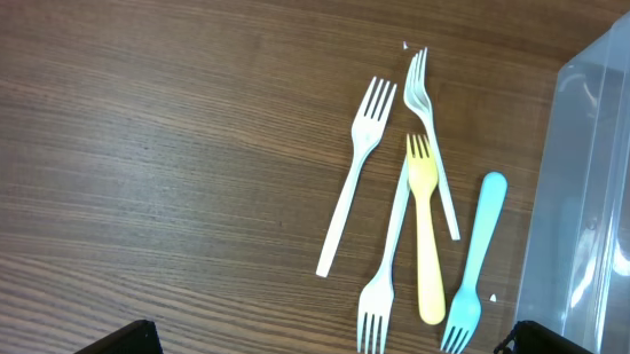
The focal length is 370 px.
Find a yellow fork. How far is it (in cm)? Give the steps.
Pixel: (420, 159)
Opposite edges: (420, 135), (434, 323)
Size in pixels = sqrt((434 - 420)^2 + (323 - 135)^2) = 189 px
Physical size ≈ 15.6 cm
Distance = focal length * physical size / size in pixels = 370 * 15.6 / 189 = 30.5 cm
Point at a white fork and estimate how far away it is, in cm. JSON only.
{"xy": [369, 124], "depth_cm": 31.7}
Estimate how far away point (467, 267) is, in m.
0.306
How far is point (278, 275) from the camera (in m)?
0.297
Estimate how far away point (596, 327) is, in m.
0.236
